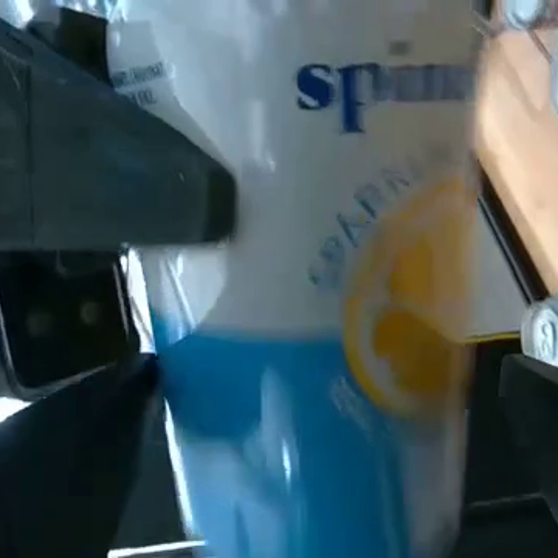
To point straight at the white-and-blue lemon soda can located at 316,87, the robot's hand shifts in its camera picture up.
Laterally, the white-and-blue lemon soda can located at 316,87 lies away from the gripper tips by 0.7 centimetres to the left.
